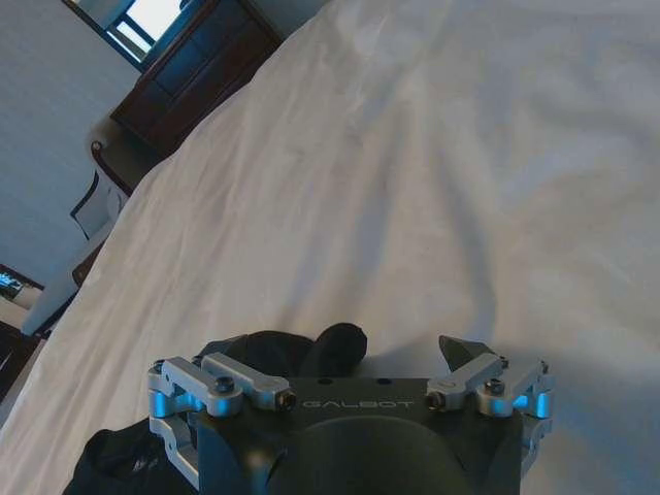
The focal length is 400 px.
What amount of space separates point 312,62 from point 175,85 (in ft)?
7.067

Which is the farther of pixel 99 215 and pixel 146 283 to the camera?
pixel 99 215

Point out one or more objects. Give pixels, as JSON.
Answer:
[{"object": "T-shirt", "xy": [254, 353]}]

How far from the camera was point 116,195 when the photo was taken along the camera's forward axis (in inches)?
110.27

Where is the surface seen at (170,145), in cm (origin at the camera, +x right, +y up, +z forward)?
(-107.6, 73.3, 279.6)

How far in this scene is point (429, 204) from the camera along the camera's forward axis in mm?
300

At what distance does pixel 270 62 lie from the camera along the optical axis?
1126 millimetres

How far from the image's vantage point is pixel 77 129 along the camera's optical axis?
3.106m

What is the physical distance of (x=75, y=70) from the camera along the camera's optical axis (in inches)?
113.07

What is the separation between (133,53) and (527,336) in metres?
3.316

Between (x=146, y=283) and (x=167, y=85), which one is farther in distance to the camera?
(x=167, y=85)

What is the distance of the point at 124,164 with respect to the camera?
2722 millimetres

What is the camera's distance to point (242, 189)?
0.600m

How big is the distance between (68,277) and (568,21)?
3524 millimetres

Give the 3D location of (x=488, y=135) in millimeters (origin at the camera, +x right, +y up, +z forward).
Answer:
(119, 85, 294)

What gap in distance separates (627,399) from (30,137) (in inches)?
154.40

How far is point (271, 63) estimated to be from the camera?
3.603 feet

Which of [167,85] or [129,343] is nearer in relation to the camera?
[129,343]
